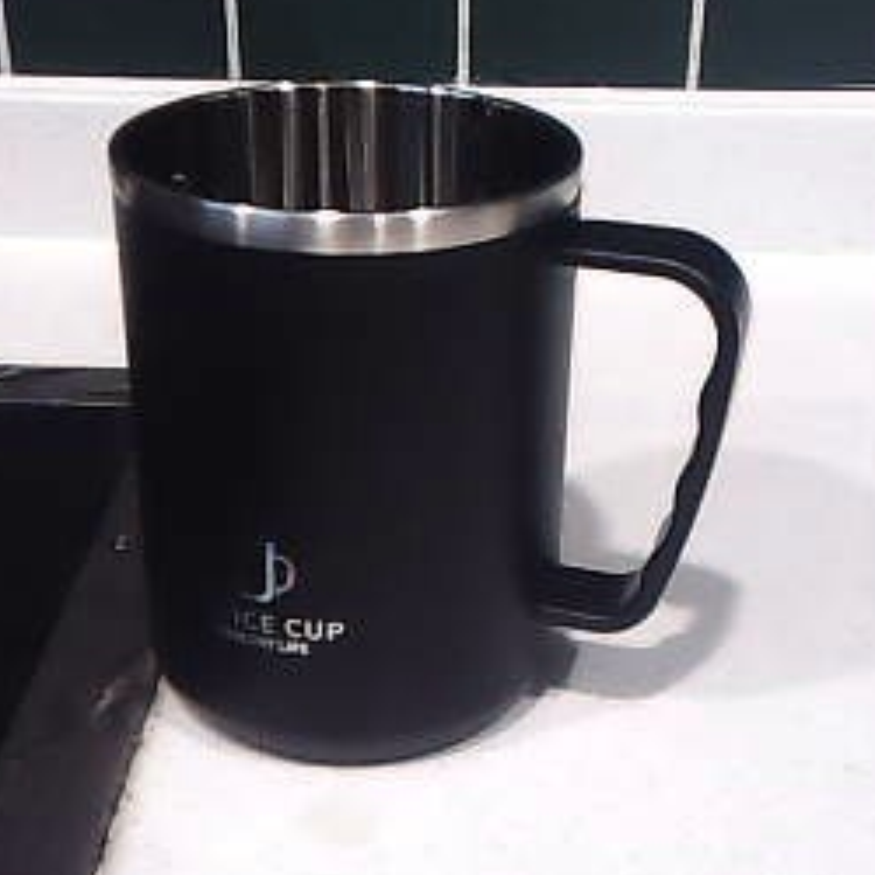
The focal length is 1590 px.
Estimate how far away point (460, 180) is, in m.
0.315
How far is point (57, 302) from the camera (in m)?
0.507
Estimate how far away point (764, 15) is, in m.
0.525
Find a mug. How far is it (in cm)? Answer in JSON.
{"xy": [348, 428], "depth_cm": 26.3}
